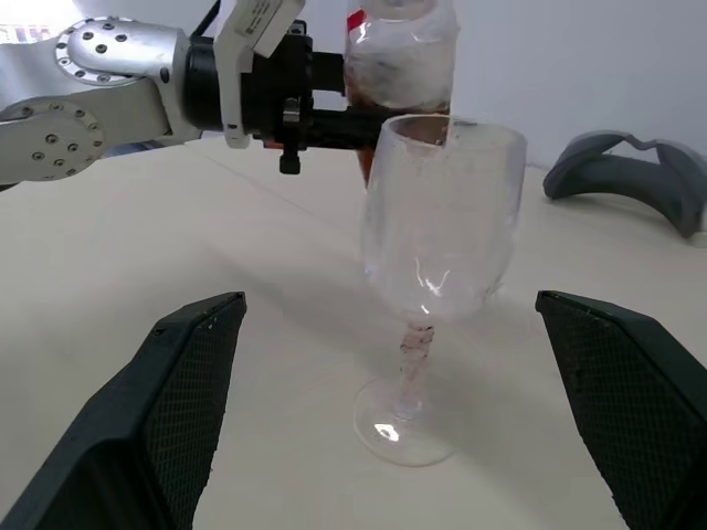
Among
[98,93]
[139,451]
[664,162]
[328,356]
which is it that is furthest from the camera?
[664,162]

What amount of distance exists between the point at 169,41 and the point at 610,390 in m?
0.25

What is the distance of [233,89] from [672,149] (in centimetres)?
47.8

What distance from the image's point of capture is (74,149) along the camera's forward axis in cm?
23.8

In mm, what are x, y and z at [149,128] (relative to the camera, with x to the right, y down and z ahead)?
(-112, -76, 248)

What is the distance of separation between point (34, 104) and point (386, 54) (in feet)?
0.58

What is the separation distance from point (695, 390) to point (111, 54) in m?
0.27

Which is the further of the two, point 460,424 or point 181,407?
point 460,424

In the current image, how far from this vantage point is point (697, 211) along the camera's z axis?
1.536 ft

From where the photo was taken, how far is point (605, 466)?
76 millimetres

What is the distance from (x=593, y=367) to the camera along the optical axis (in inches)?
3.18

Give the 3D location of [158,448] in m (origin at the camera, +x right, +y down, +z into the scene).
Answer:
(-0.026, 0.026, 0.061)

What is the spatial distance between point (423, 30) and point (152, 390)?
0.21 metres

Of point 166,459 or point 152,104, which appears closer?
point 166,459

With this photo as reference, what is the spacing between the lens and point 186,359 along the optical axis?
0.07 meters

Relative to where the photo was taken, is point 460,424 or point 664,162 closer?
point 460,424

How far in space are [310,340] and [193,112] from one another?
17.1 centimetres

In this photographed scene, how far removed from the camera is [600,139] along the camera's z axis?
0.48m

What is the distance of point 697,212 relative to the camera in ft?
1.54

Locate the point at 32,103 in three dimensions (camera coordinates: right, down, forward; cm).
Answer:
(-15.3, -7.8, 21.2)

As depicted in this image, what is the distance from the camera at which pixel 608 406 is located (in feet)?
0.25

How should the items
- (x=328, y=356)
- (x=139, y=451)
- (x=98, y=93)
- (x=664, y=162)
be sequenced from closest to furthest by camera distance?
(x=139, y=451) → (x=98, y=93) → (x=328, y=356) → (x=664, y=162)

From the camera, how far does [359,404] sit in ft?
0.88
